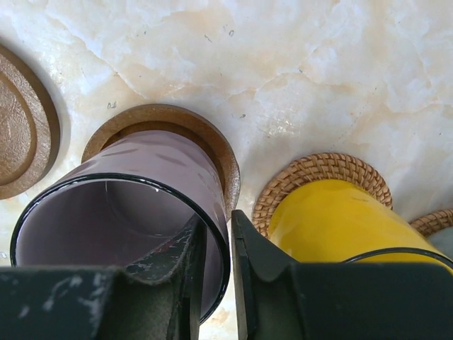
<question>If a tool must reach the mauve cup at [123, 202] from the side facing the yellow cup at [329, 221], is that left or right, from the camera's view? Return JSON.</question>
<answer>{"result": "right"}</answer>
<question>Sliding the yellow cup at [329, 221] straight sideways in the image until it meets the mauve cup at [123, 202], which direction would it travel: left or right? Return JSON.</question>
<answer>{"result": "left"}</answer>
